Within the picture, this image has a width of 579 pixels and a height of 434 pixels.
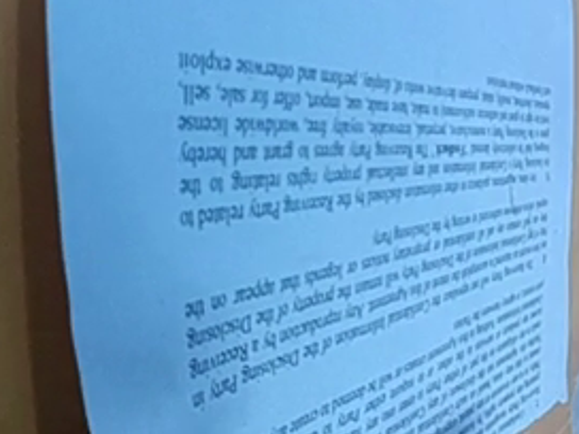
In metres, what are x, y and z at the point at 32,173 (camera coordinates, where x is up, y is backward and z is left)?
(0.005, -0.090, 0.032)

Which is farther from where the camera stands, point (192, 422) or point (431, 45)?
point (431, 45)

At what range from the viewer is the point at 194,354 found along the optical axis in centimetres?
10.8

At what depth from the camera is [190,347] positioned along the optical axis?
107mm

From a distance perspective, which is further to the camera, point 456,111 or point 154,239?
point 456,111

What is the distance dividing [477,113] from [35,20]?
130 millimetres

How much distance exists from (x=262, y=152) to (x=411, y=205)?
0.05 meters

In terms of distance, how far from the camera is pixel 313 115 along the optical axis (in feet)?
0.43

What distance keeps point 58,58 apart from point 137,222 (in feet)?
0.08

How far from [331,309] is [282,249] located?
0.065 ft

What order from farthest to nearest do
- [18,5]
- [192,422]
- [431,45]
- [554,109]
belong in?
[554,109], [431,45], [192,422], [18,5]

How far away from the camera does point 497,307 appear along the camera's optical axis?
209 mm

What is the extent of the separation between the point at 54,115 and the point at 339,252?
2.60 inches

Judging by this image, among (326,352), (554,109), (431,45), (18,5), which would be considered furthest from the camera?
(554,109)

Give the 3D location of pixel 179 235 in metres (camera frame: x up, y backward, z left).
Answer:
(-0.003, -0.105, 0.015)

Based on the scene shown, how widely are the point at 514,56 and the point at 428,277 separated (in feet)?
0.27

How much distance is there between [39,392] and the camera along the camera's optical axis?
9.4 cm

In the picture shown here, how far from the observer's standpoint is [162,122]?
10.1cm

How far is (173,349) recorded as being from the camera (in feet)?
0.34

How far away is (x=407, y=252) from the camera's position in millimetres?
161

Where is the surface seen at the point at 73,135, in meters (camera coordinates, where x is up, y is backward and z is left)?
(0.010, -0.089, 0.026)

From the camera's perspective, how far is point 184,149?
0.342 ft
